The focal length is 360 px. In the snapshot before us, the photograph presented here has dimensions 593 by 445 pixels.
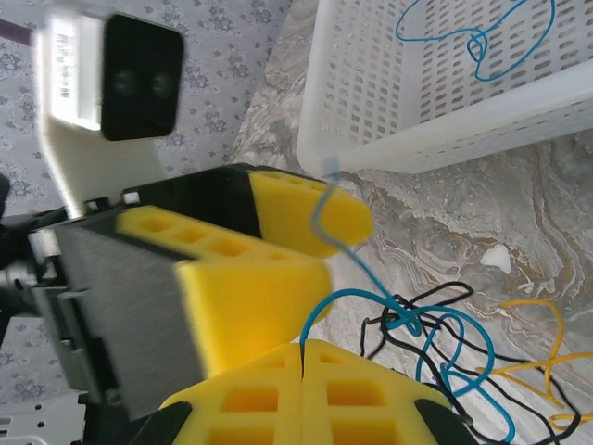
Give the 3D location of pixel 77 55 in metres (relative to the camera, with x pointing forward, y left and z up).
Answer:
(0.118, 0.073, 0.055)

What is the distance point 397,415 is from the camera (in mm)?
58

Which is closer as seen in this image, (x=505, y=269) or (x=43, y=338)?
(x=505, y=269)

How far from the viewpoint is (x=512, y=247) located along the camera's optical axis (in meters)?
0.24

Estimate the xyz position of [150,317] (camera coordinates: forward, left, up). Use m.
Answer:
(0.092, 0.038, -0.024)

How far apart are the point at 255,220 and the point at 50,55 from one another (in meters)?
0.10

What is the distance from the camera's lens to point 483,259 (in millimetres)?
258

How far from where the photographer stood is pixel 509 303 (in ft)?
0.77

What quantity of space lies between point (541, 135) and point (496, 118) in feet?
0.31

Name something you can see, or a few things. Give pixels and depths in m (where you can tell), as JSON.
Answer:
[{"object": "thin blue cable", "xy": [343, 293]}, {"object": "marbled grey tabletop", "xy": [482, 213], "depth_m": 0.269}]

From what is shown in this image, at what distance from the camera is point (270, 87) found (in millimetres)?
625

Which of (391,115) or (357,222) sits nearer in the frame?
(357,222)

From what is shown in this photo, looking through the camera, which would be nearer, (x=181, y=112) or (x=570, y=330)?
(x=570, y=330)

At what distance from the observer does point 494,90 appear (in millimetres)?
283

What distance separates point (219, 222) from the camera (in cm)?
17.9

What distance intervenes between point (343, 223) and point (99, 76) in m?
0.11

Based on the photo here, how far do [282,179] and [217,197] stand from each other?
0.110 ft

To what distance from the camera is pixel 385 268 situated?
1.054ft
